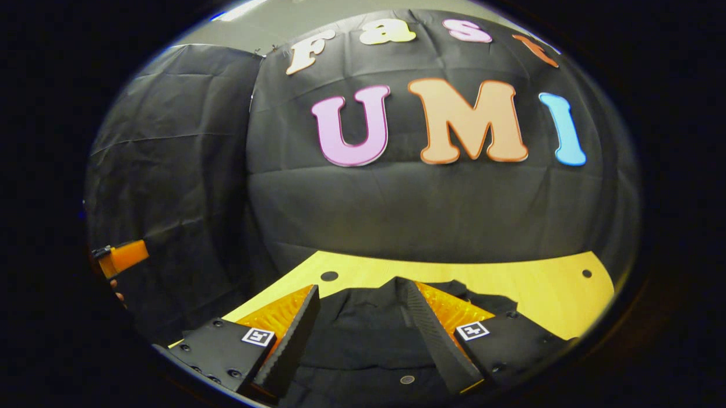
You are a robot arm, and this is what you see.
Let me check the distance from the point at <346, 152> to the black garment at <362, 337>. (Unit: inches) 24.2 inches
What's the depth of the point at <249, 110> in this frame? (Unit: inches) 31.7 inches
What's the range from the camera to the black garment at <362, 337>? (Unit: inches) 10.5 inches
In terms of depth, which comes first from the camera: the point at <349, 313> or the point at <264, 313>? The point at <264, 313>
